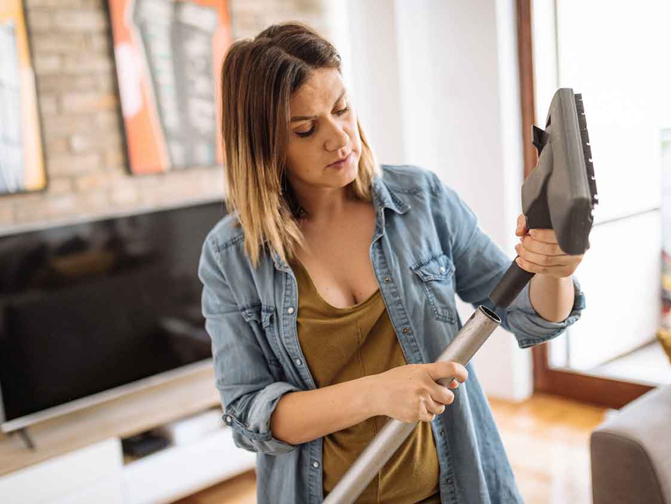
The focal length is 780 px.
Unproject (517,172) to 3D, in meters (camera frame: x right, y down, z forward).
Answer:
(0.79, -0.34, 3.43)

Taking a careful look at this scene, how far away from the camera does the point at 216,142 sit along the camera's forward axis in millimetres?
3372

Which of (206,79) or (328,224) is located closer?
(328,224)

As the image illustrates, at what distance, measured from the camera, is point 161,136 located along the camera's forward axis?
10.4 ft

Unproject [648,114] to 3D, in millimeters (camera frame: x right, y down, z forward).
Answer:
(1189, -523, 3038)

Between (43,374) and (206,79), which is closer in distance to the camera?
(43,374)

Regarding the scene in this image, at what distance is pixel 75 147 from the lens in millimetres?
2929

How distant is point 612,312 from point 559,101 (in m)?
2.60

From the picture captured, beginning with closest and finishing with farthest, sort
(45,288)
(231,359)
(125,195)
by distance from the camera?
(231,359), (45,288), (125,195)

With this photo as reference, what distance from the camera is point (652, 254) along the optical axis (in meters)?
3.17

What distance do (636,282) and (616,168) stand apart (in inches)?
18.4

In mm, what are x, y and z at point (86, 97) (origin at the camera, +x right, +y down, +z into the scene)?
(-955, -592, 2957)

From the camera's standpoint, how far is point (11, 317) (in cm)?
255

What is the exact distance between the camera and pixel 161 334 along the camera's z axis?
115 inches

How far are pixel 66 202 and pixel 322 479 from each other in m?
2.10

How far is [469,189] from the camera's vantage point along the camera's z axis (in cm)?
349

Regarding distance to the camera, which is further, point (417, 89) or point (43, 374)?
point (417, 89)

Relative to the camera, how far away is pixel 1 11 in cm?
269

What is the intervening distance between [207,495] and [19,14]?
1.90 m

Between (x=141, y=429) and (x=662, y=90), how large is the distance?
2.28m

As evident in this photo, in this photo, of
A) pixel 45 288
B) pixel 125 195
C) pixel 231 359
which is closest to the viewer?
pixel 231 359

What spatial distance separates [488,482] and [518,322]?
0.92ft

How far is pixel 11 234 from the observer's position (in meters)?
2.54
